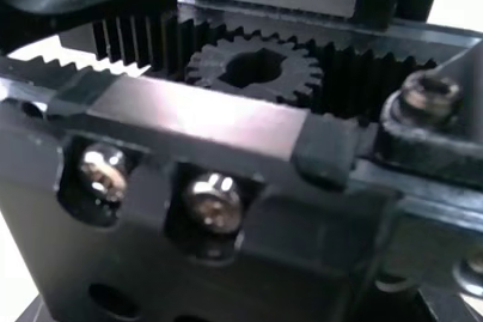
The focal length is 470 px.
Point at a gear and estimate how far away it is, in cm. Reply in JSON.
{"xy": [266, 70], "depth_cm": 6.3}
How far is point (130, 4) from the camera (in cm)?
6.4
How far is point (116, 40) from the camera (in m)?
0.07
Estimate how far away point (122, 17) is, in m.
0.07
